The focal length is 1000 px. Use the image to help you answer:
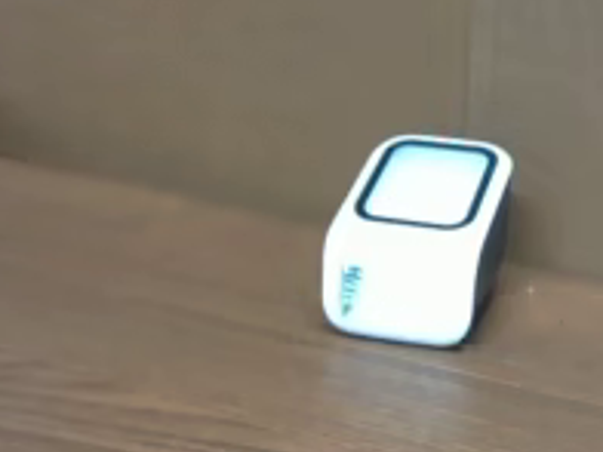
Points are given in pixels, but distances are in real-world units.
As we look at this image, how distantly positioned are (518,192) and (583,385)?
189 millimetres

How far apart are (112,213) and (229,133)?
10.6 centimetres

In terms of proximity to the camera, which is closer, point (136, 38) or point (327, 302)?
point (327, 302)

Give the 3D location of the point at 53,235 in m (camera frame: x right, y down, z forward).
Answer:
(-0.169, 0.009, 0.756)

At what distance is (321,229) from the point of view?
748 millimetres

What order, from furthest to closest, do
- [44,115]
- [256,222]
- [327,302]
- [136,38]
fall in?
[44,115] > [136,38] > [256,222] > [327,302]

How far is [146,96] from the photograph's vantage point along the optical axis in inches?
33.20

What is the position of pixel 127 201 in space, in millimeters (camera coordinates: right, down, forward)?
(-129, -17, 820)

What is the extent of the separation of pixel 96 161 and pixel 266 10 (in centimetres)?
23.6

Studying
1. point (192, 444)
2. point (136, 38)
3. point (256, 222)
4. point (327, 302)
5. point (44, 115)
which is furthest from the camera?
point (44, 115)

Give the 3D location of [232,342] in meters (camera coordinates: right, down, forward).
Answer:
(-0.036, 0.066, 0.578)

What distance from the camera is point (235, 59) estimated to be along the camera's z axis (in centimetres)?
77.7

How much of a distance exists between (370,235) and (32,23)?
0.449 metres

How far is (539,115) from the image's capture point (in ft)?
2.097

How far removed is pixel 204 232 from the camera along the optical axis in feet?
2.453

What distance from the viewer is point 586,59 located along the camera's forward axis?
0.610m

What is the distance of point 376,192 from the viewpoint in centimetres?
59.5

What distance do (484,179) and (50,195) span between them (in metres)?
0.391

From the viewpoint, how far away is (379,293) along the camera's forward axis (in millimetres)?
561

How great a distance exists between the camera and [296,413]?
503 millimetres

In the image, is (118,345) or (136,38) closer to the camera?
(118,345)

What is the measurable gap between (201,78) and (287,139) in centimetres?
8.6

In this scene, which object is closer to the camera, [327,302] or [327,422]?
[327,422]
